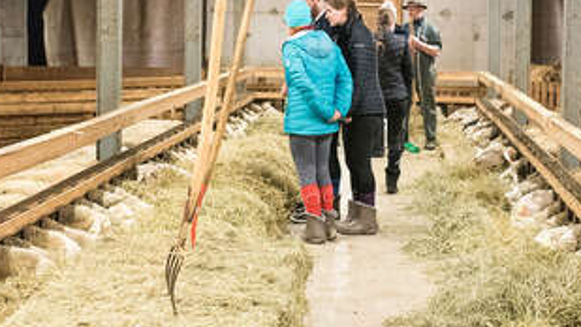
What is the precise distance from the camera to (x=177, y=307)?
15.2ft

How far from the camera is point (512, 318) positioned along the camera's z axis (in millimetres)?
6188

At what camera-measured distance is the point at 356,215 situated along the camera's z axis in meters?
9.00

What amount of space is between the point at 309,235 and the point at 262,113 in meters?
8.67

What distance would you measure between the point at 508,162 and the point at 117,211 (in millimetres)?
5164

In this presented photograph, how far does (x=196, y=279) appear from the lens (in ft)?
16.9

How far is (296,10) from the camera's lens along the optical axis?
782 centimetres

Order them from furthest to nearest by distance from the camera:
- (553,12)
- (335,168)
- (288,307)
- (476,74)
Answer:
(553,12) → (476,74) → (335,168) → (288,307)

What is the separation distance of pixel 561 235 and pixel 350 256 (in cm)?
149

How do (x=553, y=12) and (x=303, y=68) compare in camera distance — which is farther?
(x=553, y=12)

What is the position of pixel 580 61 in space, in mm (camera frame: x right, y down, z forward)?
(2535, -897, 9887)

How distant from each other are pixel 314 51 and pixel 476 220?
1.90 metres

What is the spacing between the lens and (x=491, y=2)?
18246mm

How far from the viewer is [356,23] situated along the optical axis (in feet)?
28.7

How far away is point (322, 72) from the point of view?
26.4ft

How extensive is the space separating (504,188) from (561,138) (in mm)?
2098

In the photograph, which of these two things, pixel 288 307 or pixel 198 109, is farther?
pixel 198 109

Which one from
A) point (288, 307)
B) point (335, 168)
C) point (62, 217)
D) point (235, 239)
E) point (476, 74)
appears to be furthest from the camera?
point (476, 74)

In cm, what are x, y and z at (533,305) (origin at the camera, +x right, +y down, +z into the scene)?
(131, 77, 616)

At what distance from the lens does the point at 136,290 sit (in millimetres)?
4874

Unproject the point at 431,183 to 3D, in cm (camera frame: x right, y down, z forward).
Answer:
(132, 18, 1064)

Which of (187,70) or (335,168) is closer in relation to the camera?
(335,168)

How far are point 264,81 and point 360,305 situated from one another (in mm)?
12563
